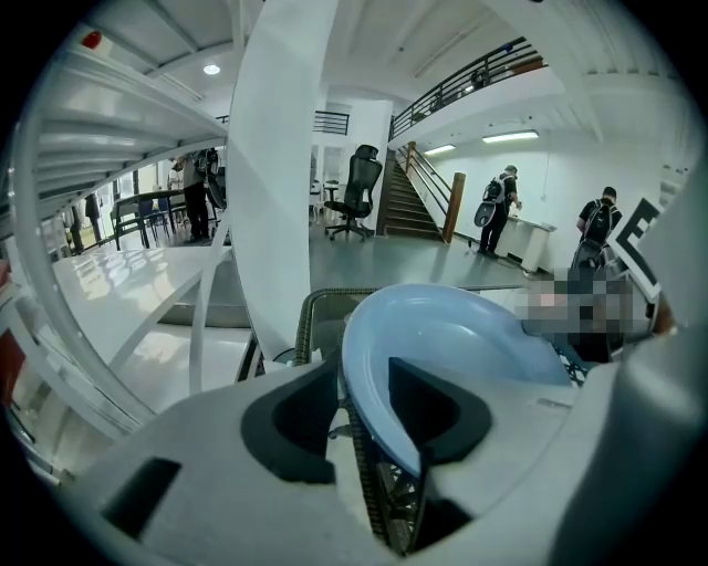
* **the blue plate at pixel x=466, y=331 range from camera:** 0.16 m
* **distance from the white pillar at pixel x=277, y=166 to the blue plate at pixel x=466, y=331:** 0.53 m
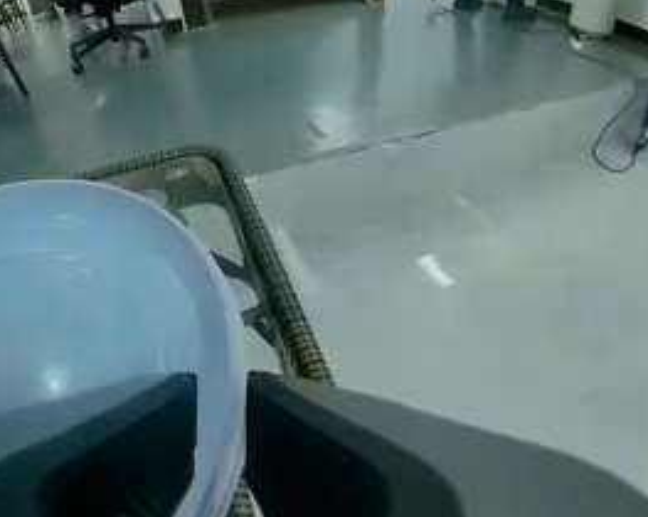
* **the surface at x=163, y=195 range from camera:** 0.28 m
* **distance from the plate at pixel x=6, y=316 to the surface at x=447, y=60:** 1.79 m
